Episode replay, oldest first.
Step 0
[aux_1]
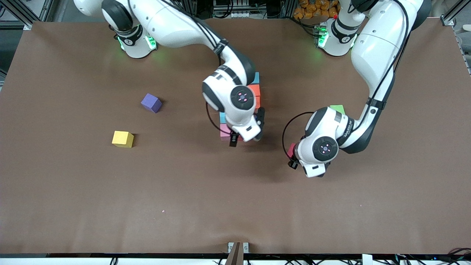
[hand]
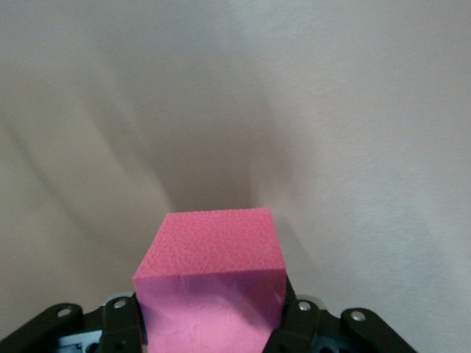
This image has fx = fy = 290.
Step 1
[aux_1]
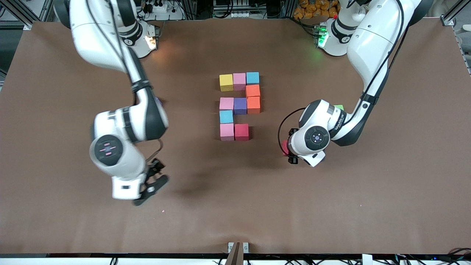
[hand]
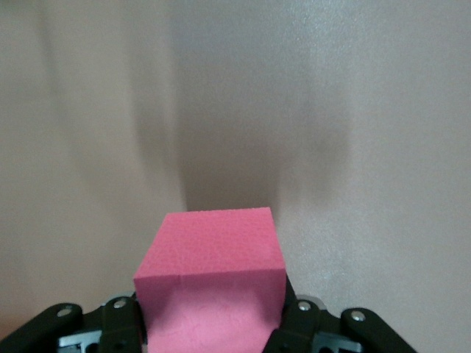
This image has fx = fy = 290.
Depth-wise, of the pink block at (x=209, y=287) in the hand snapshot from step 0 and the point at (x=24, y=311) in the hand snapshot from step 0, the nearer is the pink block at (x=209, y=287) in the hand snapshot from step 0.
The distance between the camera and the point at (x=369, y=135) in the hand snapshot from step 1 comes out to 7.0 inches.
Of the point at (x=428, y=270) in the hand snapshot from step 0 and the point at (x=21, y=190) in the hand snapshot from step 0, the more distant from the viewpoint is the point at (x=21, y=190) in the hand snapshot from step 0.
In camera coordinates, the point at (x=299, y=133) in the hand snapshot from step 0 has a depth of 7.5 inches.
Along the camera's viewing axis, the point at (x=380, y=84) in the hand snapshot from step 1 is 6.8 inches out.
